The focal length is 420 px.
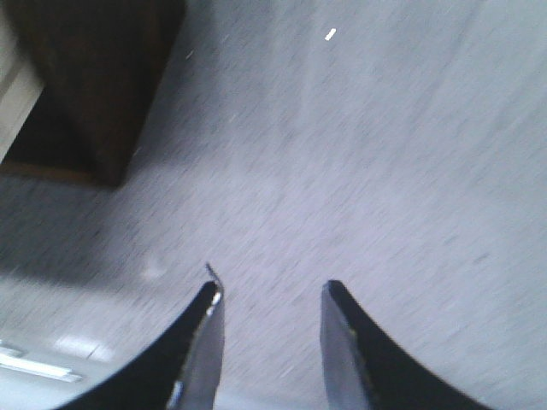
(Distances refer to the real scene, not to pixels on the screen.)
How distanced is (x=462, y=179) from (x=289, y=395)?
9.43 inches

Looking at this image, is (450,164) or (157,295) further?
(450,164)

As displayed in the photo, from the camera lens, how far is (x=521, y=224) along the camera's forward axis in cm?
36.1

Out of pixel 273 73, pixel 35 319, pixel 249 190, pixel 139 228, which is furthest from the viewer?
pixel 273 73

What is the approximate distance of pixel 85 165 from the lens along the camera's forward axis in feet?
1.040

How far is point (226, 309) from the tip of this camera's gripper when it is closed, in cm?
19.8

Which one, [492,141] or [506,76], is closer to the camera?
[492,141]

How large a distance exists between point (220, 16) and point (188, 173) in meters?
0.214

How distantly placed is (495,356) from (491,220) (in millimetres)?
114

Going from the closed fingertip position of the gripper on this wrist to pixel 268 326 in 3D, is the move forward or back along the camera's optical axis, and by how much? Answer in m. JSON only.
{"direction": "forward", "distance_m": 0.184}

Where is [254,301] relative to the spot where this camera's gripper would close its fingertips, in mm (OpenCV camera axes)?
(-17, 46, 192)

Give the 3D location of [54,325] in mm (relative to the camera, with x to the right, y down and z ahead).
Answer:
(-153, 89, 290)

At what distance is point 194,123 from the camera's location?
39.2cm

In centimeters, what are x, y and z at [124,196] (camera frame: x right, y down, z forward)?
(-12.5, 0.0, 34.6)

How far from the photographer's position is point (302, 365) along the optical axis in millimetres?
289

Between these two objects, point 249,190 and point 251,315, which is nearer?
point 251,315

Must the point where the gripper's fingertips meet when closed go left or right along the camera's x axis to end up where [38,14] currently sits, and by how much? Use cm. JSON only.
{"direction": "left", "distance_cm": 11.9}

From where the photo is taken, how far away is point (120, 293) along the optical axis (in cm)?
30.5

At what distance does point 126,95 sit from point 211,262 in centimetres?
14.9

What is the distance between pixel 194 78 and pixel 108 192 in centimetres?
14.9

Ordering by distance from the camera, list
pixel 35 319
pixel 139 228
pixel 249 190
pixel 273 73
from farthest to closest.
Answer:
pixel 273 73, pixel 249 190, pixel 139 228, pixel 35 319

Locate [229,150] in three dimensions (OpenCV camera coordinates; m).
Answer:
(-0.043, -0.041, 0.379)

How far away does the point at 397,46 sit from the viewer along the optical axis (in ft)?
1.540

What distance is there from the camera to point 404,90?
0.434 m

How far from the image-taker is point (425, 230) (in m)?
0.351

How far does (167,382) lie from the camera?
0.225ft

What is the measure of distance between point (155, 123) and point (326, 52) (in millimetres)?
200
